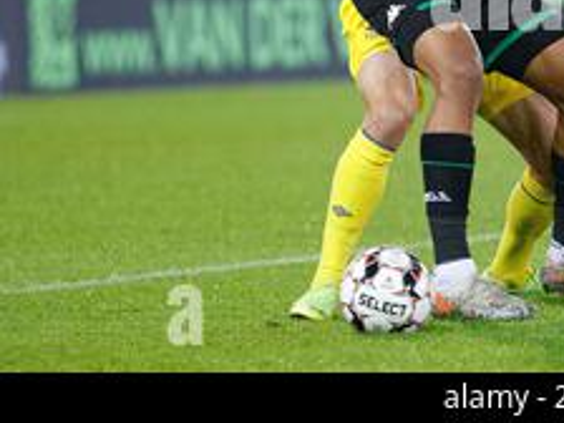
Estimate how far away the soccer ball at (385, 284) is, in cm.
1376.6
